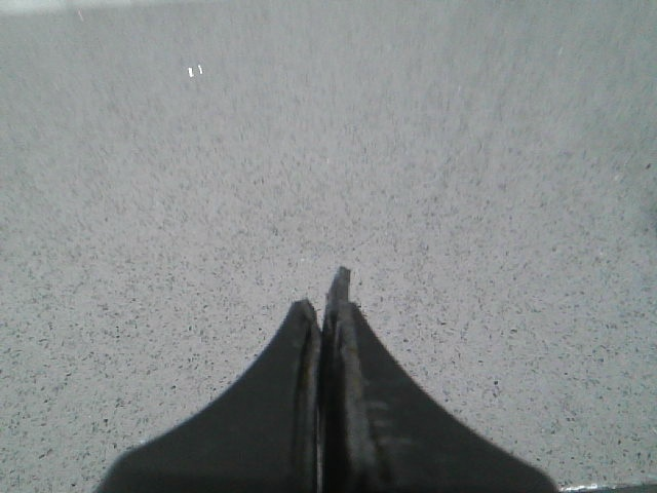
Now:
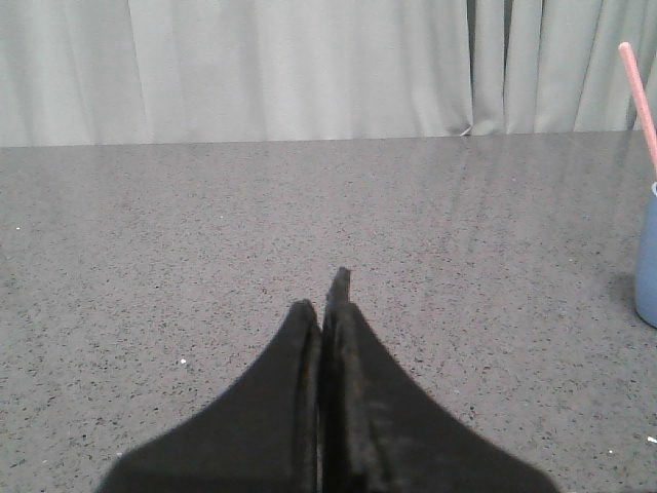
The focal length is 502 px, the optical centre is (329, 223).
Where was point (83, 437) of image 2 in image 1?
[105, 421]
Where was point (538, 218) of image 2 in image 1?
[582, 117]
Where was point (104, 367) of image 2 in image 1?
[116, 335]
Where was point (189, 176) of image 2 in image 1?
[180, 63]
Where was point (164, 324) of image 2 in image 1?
[172, 278]
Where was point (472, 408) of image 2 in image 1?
[496, 383]
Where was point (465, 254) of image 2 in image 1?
[496, 174]
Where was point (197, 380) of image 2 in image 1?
[213, 351]
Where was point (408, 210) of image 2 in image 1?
[432, 109]
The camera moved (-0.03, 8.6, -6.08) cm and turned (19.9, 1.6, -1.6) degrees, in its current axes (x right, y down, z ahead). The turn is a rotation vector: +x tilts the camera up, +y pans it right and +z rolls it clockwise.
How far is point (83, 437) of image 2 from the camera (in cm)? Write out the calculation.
In image 1: (105, 421)
Lens distortion: small
Corrected for the turn = (105, 421) rotated by (-19.9, -1.6, 1.6) degrees = (22, 662)
Disparity in y = 662 - 437 = 225 px
Pixels from centre = 662 - 223 = 439 px
Depth = (focal length * move down - pixels from centre * move ahead) / disparity = (502 * 8.6 - 439 * (-6.08)) / 225 = (4317.2 - (-2669.12)) / 225 = 6986.32 / 225 = 31.1 cm
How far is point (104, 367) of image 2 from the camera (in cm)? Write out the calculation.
In image 1: (116, 335)
Lens distortion: small
Corrected for the turn = (116, 335) rotated by (-19.9, -1.6, 1.6) degrees = (58, 538)
Disparity in y = 538 - 367 = 171 px
Pixels from centre = 538 - 223 = 315 px
Depth = (focal length * move down - pixels from centre * move ahead) / disparity = (502 * 8.6 - 315 * (-6.08)) / 171 = (4317.2 - (-1915.2)) / 171 = 6232.4 / 171 = 36.4 cm
